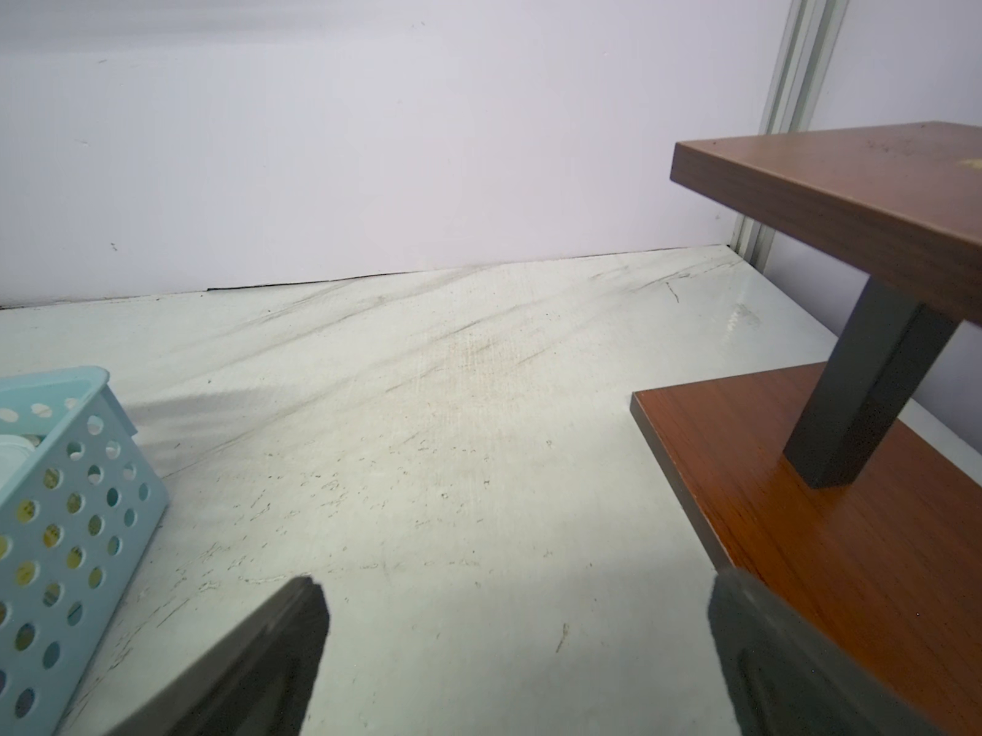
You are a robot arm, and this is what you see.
Left or right of the claw is the light blue basket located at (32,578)?
Answer: Left.
The light blue basket: still ahead of the fingertips after they advance 10 cm in the direction they face?
Answer: No.
